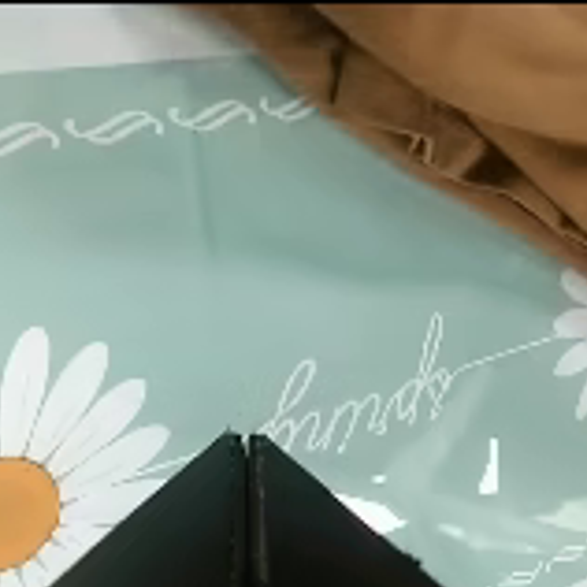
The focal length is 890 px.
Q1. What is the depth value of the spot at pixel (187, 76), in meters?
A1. Approximately 0.286 m

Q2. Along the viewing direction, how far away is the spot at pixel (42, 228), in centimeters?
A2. Approximately 26.5 cm

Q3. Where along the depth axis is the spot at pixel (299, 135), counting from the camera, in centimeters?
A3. Approximately 31.2 cm

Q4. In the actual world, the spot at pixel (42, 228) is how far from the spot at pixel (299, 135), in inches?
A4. Approximately 3.8 in

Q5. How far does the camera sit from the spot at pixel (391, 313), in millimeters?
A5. Approximately 346 mm

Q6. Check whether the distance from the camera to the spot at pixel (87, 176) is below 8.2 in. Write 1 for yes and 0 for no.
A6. 0

